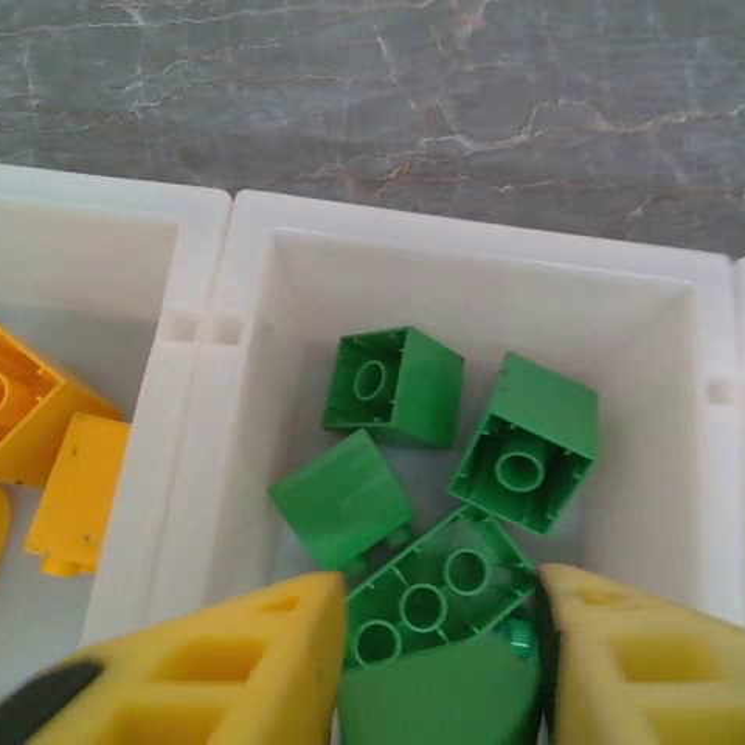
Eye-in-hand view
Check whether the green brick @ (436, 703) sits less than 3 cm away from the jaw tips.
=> yes
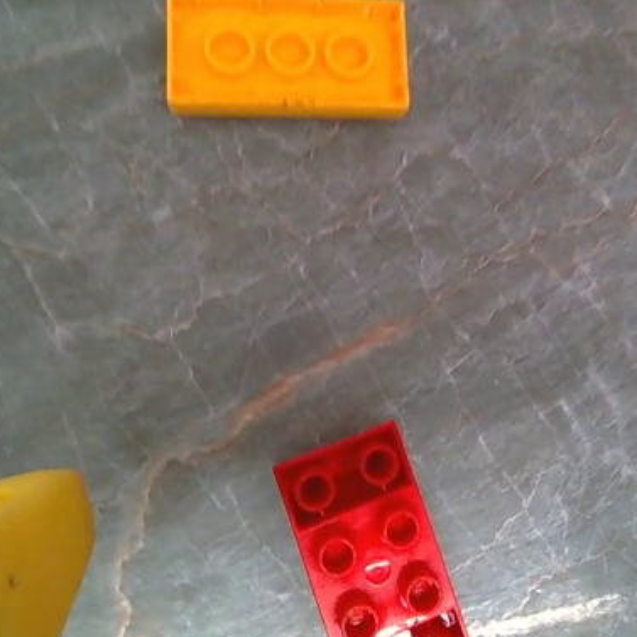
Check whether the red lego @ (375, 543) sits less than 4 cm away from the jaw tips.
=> no
